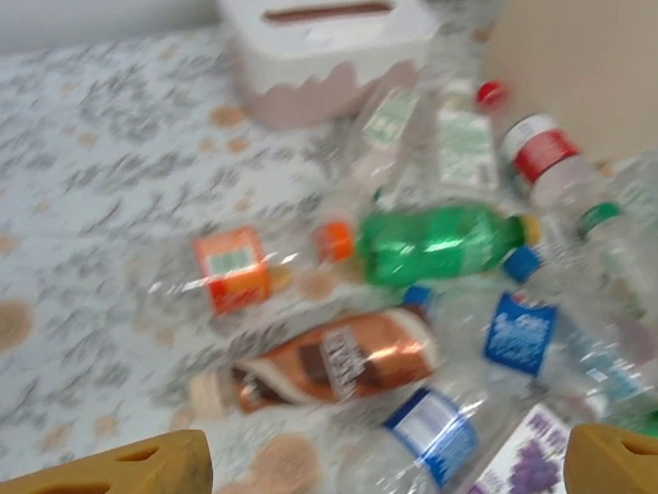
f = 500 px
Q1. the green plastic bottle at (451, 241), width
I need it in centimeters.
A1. 5.8 cm

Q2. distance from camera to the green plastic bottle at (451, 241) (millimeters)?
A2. 392 mm

